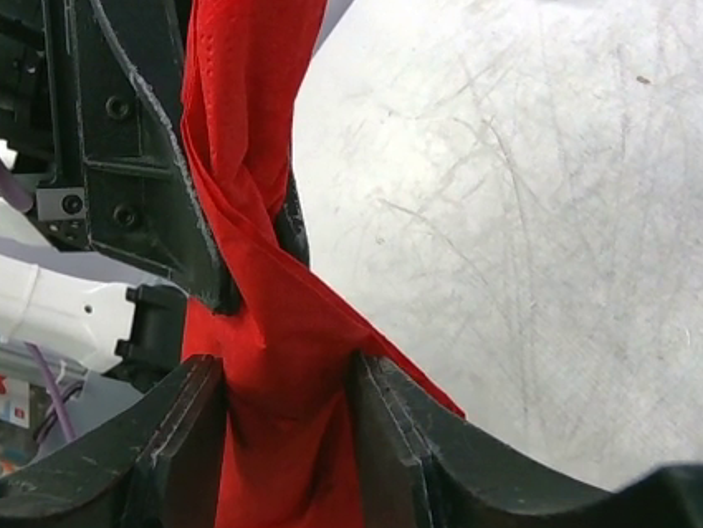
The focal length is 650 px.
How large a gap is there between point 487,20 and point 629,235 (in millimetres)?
262

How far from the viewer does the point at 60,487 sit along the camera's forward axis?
6.7 cm

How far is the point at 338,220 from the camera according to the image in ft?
2.049

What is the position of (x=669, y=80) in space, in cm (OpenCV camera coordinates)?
(20.9, -12.1, 45.0)

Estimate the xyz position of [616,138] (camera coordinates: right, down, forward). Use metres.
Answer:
(0.179, -0.085, 0.460)

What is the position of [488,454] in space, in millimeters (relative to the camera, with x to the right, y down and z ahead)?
(18, 25, 86)

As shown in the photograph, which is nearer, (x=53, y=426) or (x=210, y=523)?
(x=210, y=523)

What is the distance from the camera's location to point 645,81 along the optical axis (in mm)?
461

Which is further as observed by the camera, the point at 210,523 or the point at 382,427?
the point at 210,523

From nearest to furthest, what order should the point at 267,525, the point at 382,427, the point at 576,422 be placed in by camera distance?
the point at 382,427
the point at 267,525
the point at 576,422

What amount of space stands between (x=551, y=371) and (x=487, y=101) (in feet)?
0.785

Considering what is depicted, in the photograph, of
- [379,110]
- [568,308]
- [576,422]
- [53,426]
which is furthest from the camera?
[53,426]

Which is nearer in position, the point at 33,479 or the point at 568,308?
the point at 33,479

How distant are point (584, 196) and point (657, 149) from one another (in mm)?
52

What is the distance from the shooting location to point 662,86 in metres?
0.452

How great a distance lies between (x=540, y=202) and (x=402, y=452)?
0.420 metres

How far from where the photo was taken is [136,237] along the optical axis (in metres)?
0.177

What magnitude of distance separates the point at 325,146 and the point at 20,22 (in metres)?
0.473

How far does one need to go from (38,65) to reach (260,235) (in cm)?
16.9

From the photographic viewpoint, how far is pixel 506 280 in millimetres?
474

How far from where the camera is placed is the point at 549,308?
1.459 ft

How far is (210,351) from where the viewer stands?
142 mm

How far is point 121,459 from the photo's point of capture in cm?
7.9
